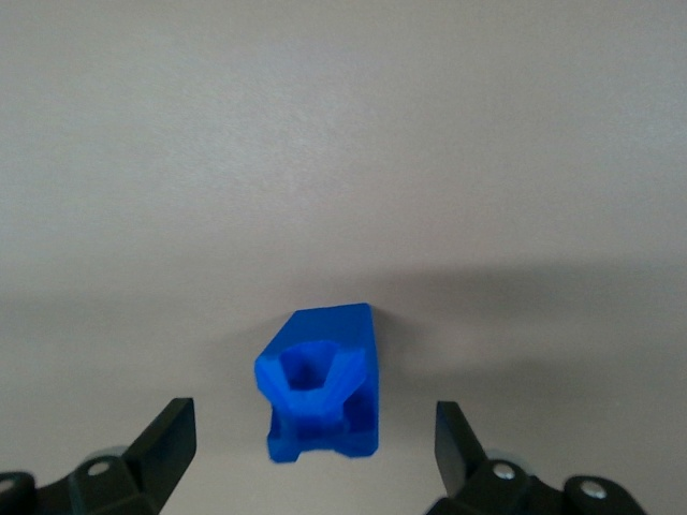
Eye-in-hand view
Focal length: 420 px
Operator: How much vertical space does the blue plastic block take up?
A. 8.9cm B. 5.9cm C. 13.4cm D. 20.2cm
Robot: A
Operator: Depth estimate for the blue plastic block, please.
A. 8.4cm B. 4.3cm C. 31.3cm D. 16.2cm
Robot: D
